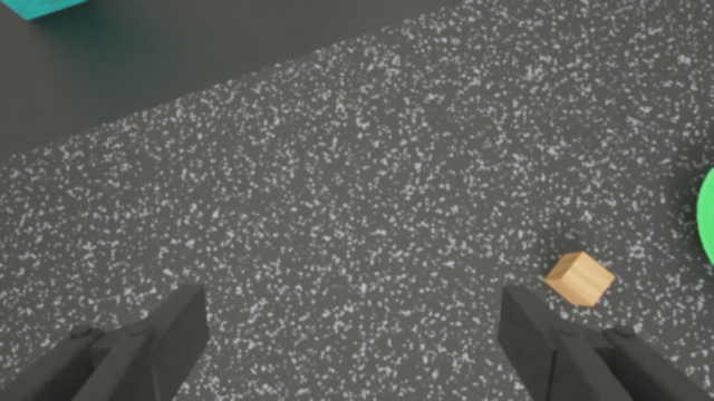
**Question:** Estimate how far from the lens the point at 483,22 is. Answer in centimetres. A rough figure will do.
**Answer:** 40 centimetres

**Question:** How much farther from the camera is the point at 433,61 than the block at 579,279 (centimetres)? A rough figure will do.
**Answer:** 8 centimetres

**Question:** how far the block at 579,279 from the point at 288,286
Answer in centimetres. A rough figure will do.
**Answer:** 24 centimetres

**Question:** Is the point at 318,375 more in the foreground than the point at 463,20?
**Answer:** yes

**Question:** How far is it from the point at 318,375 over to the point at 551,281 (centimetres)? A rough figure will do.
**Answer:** 21 centimetres

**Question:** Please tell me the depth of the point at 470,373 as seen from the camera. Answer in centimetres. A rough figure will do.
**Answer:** 32 centimetres

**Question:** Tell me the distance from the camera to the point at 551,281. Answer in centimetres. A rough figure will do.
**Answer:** 33 centimetres

